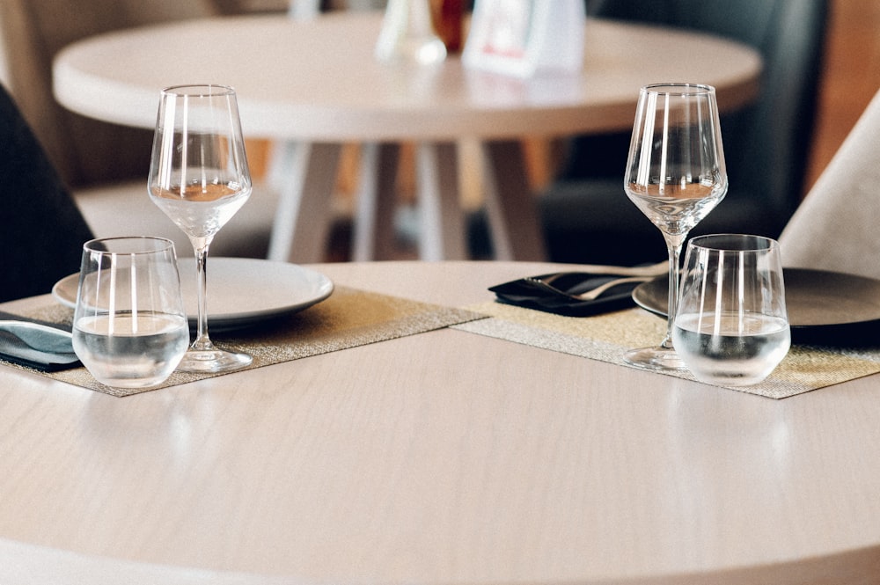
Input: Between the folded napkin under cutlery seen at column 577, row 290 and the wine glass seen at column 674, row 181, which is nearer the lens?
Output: the wine glass
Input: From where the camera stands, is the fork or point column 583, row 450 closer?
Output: point column 583, row 450
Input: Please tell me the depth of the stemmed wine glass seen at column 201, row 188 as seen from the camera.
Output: 4.7 ft
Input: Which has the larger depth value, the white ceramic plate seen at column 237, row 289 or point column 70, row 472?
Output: the white ceramic plate seen at column 237, row 289
